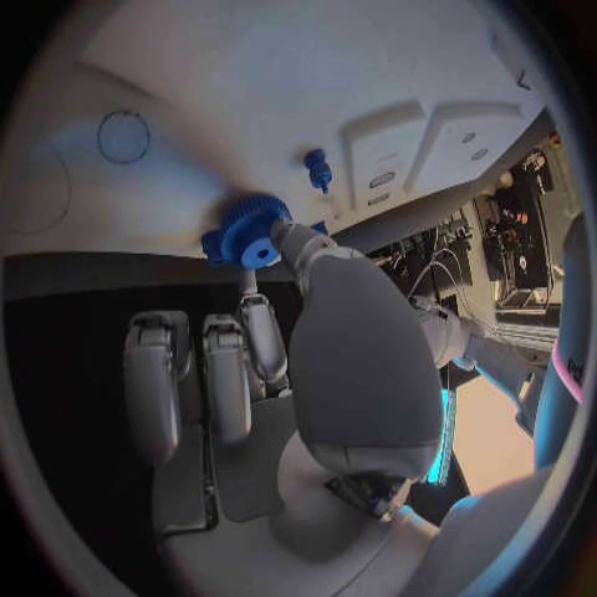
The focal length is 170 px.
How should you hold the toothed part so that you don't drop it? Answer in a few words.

Pinch it firmly between fingertips

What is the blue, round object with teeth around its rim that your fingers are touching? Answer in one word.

Gear

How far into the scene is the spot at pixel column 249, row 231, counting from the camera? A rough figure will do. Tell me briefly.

120 millimetres.

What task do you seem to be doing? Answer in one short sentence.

You seem to be picking up or placing a blue gear on a white surface.

